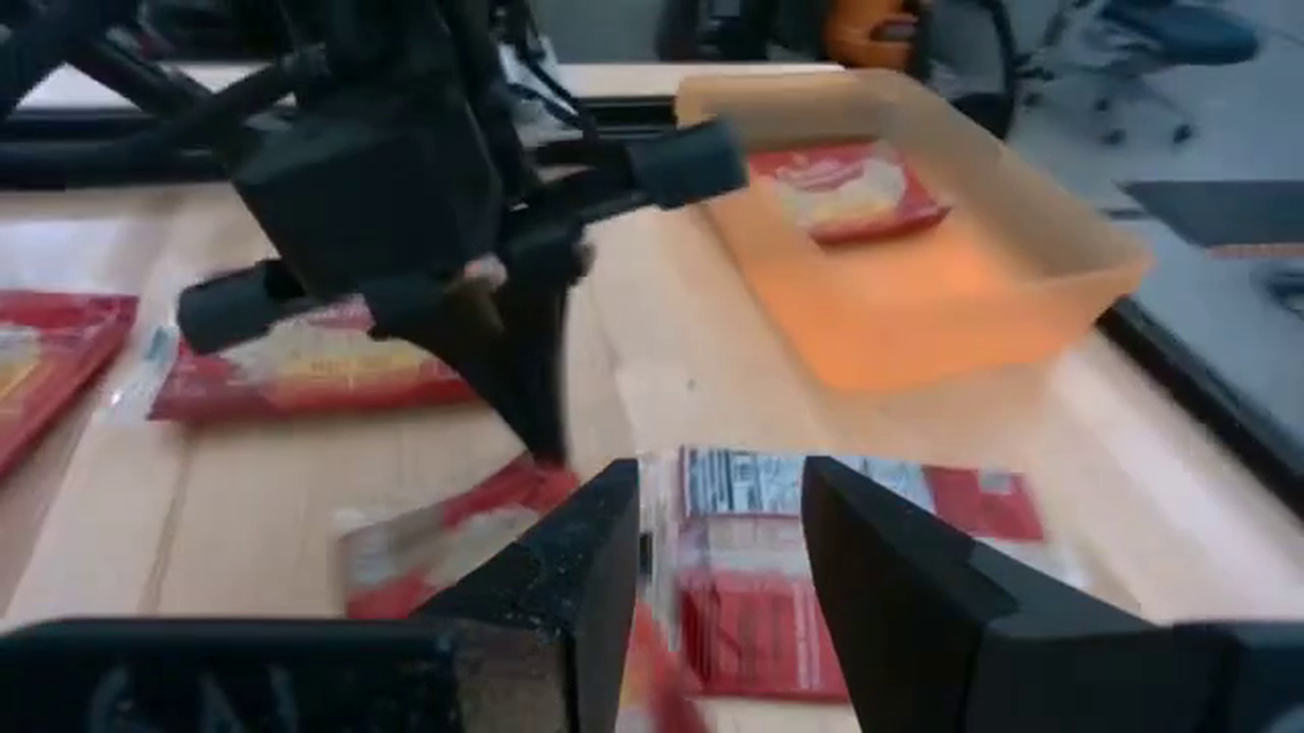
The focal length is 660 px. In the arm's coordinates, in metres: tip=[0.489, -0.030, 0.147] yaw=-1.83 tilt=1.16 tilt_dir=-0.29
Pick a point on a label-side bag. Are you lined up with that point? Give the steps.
Label-side bag: at (714, 512)
Where the gripper would land if lowered straight down: below the image
Error right in the image ≈ 0.025 m
Error up in the image ≈ 0.089 m
Image right, in the arm's axes = (cos(yaw), sin(yaw)) = (cos(-1.83), sin(-1.83)) = (-0.256, -0.967)
Image up, in the arm's axes = (-sin(yaw), cos(yaw)) = (0.967, -0.256)
Move = error right × image right + error up × image up = 0.025 × (-0.256, -0.967) + 0.089 × (0.967, -0.256) = (0.080, -0.047) m
New position = tip + move = (0.489, -0.030) + (0.080, -0.047) = (0.569, -0.077) m
Length of the move = √(0.080² + (-0.047)²) = 0.093 m
Lined up (within 0.02 m)? 0.093 ≥ 0.02, so no
